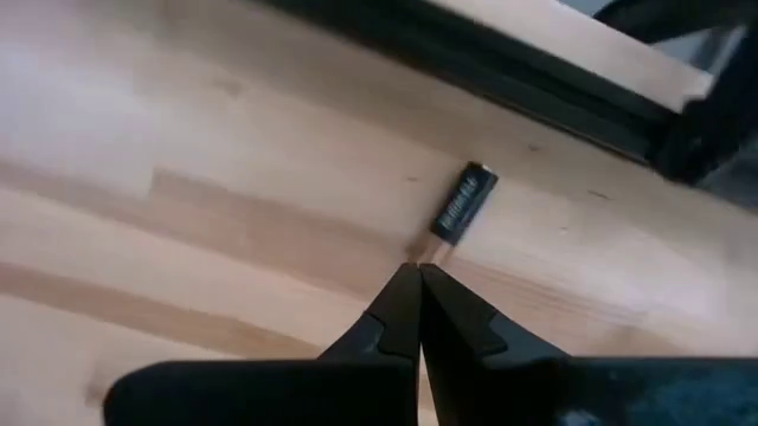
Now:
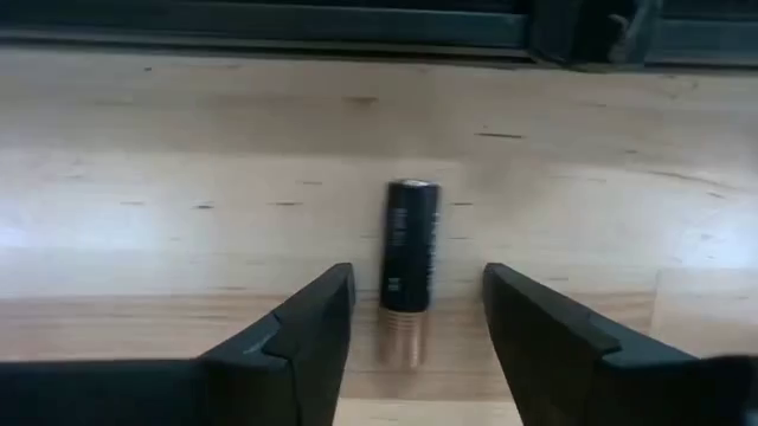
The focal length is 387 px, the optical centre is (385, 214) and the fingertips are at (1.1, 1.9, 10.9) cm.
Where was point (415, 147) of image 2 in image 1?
[547, 184]
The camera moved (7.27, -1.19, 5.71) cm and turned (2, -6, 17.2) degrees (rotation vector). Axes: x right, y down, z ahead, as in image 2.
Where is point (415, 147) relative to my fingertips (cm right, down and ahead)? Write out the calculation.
Same point in image 1: (547, 184)
Lens distortion: small
Without the rotation = (547, 184) rotated by (-2, 6, -17.2) degrees = (580, 141)
Parallax in x = 580 − 415 = 165 px
Pixels from centre = 580 − 385 = 195 px
Depth = (focal length × move right − pixels from centre × move ahead) / parallax = (387 × 7.27 − 195 × 5.71) / 165 = (2813.49 − 1113.45) / 165 = 1700.04 / 165 = 10.3 cm
Right of the camera = (x − centre x) × depth / focal length = (415 − 385) × 10.3 / 387 = 0.8 cm
Down from the camera = (y − centre y) × depth / focal length = (147 − 214) × 10.3 / 387 = -1.8 cm
From the fingertips = (right, down, depth) − fingertips = (0.8, -1.8, 10.3) − (1.1, 1.9, 10.9) = (-0.3, -3.7, -0.6) cm
Would the fingertips close on that exact spot? no
